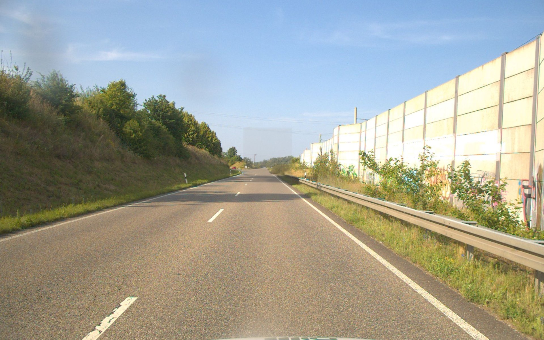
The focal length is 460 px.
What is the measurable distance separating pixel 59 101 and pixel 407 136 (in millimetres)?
24308

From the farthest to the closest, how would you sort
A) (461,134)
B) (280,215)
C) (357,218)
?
(461,134)
(280,215)
(357,218)

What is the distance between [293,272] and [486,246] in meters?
2.79

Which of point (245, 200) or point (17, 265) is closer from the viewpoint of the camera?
point (17, 265)

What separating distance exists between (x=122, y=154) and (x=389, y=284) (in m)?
32.7

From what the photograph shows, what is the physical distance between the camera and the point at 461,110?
23669 mm

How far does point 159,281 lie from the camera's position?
6151 millimetres

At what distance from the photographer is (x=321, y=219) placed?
45.7 feet

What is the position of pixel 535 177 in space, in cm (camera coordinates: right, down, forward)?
(938, 34, 1659)

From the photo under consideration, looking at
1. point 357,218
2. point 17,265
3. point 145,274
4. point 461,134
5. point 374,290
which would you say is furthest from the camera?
point 461,134

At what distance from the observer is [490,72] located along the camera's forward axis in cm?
2065

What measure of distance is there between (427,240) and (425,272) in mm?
1771

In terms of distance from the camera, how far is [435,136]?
27464 millimetres

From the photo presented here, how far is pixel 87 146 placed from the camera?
30.6m

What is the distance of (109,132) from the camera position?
132 feet

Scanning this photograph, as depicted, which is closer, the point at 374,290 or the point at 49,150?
the point at 374,290

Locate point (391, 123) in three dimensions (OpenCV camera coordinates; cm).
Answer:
(962, -354, 3842)

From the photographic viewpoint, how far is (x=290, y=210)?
1665 cm

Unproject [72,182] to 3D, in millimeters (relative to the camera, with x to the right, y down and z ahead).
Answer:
(-9861, 713, 22092)

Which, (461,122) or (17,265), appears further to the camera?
(461,122)

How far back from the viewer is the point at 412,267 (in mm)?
7127

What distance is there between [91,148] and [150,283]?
27772mm

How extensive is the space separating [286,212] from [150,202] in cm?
667
